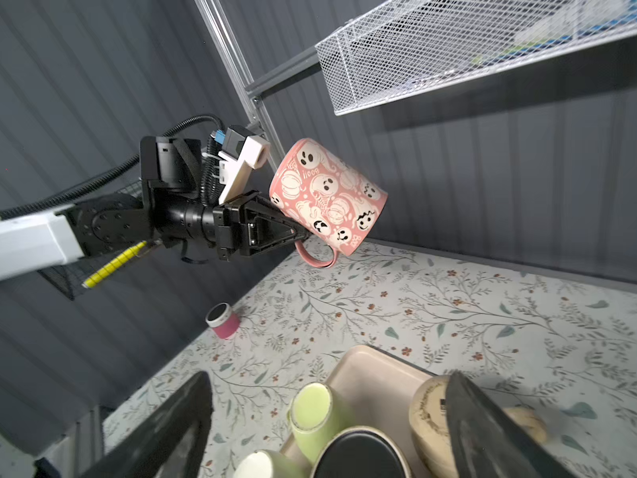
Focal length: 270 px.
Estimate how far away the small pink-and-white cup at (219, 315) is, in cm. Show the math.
Real span ≈ 8.4 cm
Edge pixels: (212, 307), (234, 332)
Span in pixels = √((234 − 212)² + (332 − 307)²) = 33 px
Distance from the camera = focal length × real span / span in pixels = 270 × 8.4 / 33 = 68.7 cm
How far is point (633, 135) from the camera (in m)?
0.329
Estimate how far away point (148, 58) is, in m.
0.641
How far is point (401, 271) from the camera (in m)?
0.613
